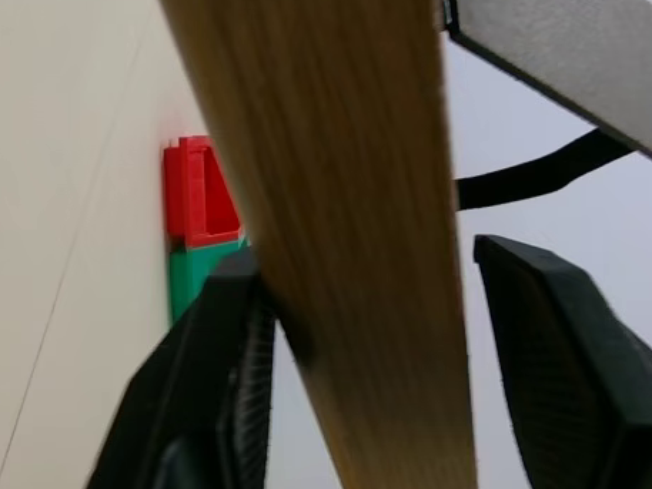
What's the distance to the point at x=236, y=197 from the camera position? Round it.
about 0.07 m
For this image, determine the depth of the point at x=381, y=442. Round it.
about 0.09 m
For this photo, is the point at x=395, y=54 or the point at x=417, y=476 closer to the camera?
the point at x=395, y=54
